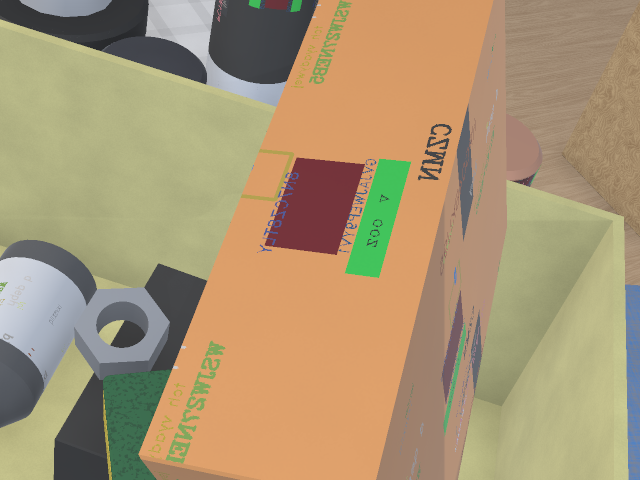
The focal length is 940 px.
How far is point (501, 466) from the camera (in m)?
0.546
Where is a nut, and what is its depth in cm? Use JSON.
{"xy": [131, 311], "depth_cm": 45.7}
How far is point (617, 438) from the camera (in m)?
0.379
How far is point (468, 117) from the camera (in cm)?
29.5
